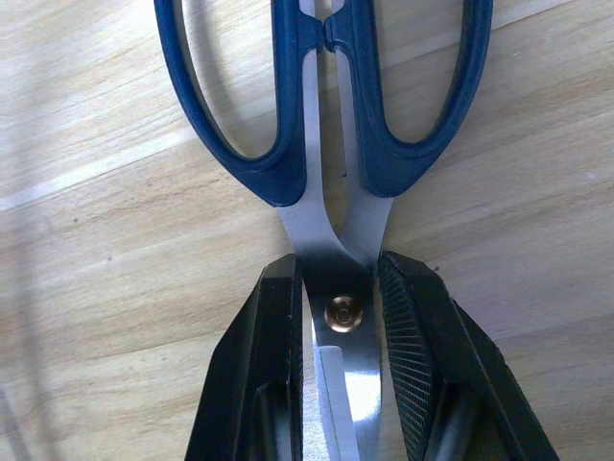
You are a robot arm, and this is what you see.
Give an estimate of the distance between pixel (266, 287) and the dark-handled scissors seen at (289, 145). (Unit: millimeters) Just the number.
34
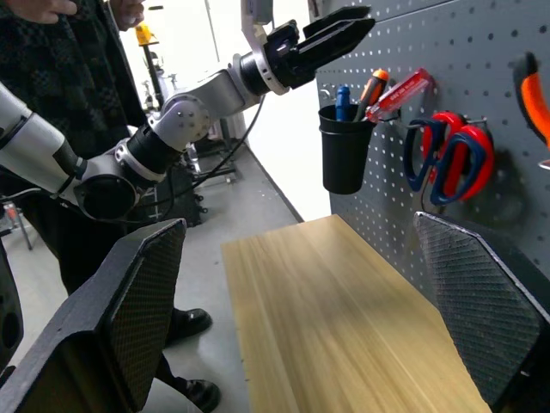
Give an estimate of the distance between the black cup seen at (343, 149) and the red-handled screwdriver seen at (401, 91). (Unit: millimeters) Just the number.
109
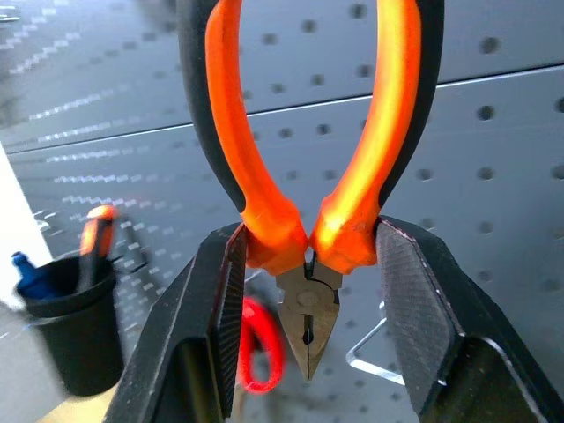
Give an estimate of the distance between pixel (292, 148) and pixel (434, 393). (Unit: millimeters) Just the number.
164
